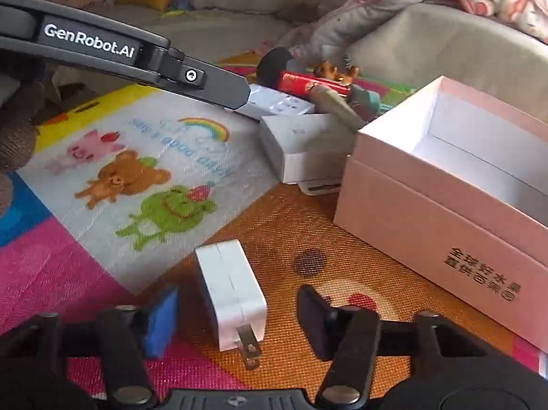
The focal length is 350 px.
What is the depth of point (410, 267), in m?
0.187
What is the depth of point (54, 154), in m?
0.281
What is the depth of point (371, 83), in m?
0.421
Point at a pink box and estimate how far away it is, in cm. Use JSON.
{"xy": [464, 188], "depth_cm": 14.6}
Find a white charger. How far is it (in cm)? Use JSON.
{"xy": [236, 301], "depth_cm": 13.9}
